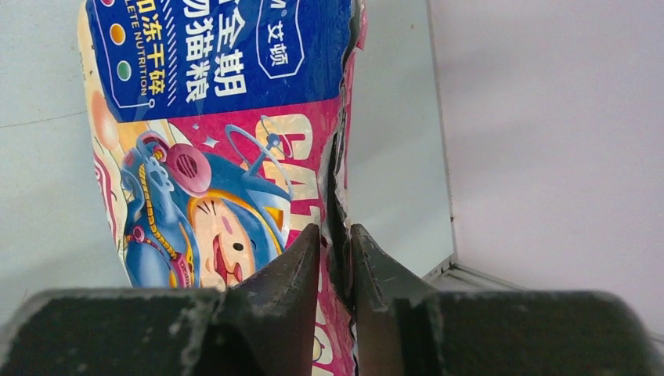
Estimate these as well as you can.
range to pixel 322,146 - 14.1 cm
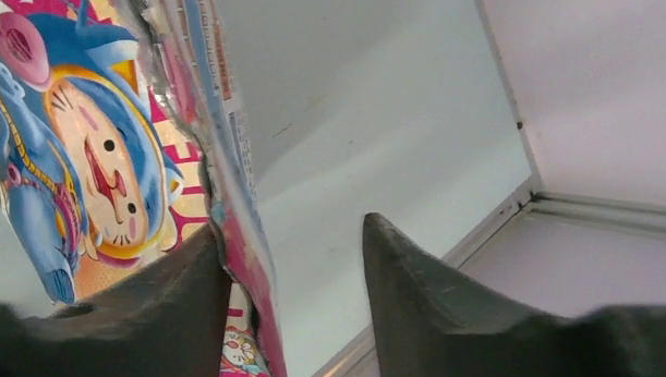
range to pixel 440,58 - 57.1 cm
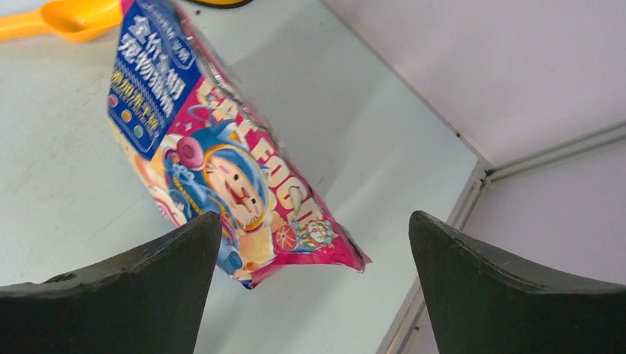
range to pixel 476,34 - 57.7 cm
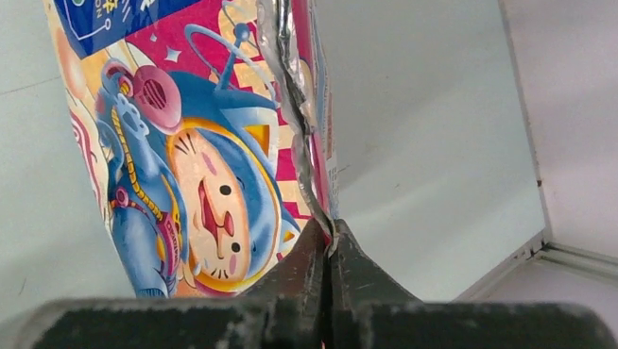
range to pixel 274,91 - 14.3 cm
